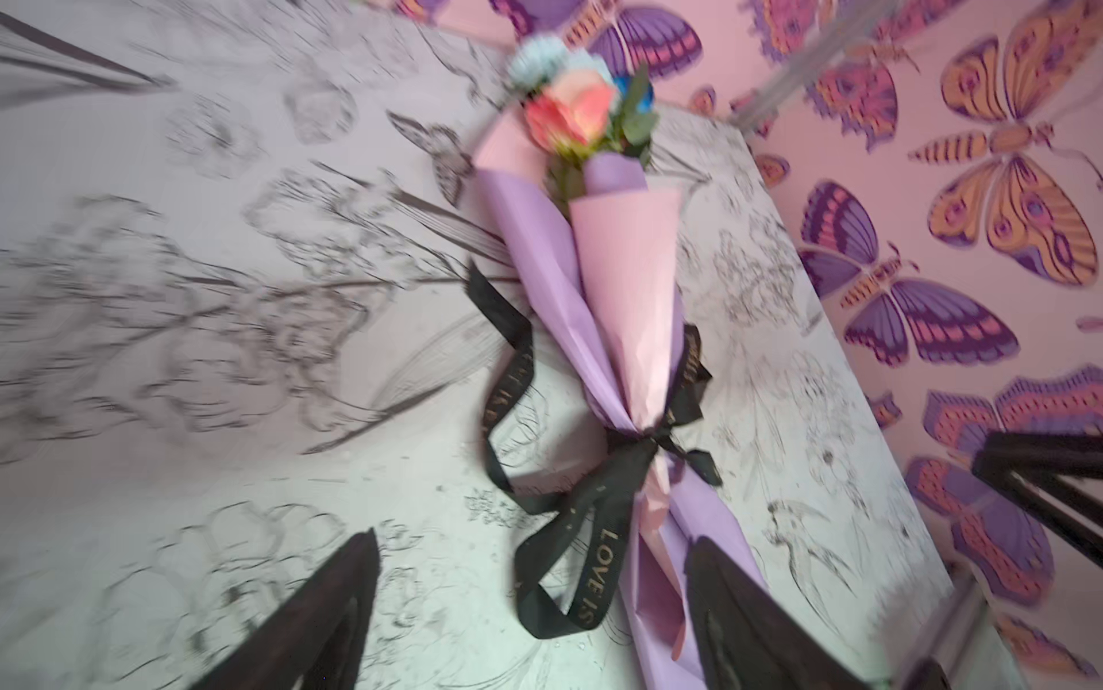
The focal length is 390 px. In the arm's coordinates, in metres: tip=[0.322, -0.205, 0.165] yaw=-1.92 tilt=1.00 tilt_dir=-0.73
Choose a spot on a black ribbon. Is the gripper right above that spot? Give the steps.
Black ribbon: at (603, 492)
Going straight down, the gripper lands at: (383, 543)
Offset right in the picture ~ 0.129 m
Offset up in the picture ~ 0.027 m
Picture right, in the arm's axes = (cos(yaw), sin(yaw)) = (cos(-1.92), sin(-1.92)) = (-0.342, -0.940)
Picture up, in the arm's axes = (-sin(yaw), cos(yaw)) = (0.940, -0.342)
Move = offset right * picture right + offset up * picture up = 0.129 * (-0.342, -0.940) + 0.027 * (0.940, -0.342) = (-0.019, -0.130) m
New position = tip + move = (0.322, -0.205) + (-0.019, -0.130) = (0.303, -0.335) m
Length of the move = sqrt((-0.019)**2 + (-0.130)**2) = 0.131 m
Lined up (within 0.02 m)? 0.131 >= 0.02, so no
